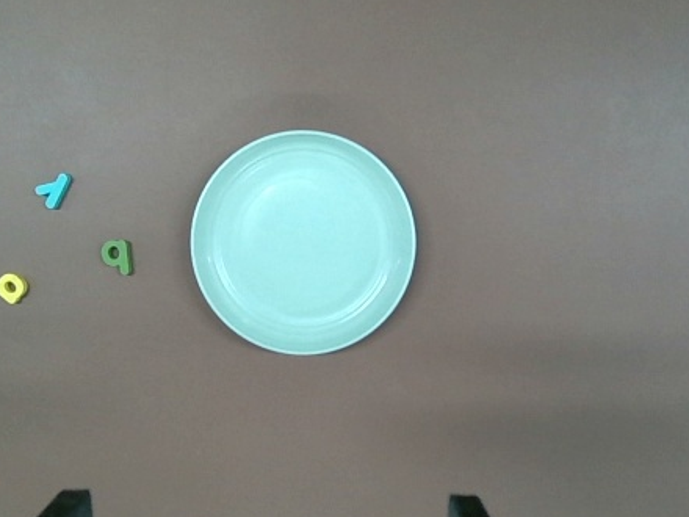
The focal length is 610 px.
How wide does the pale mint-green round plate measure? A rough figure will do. Approximately 200 mm.
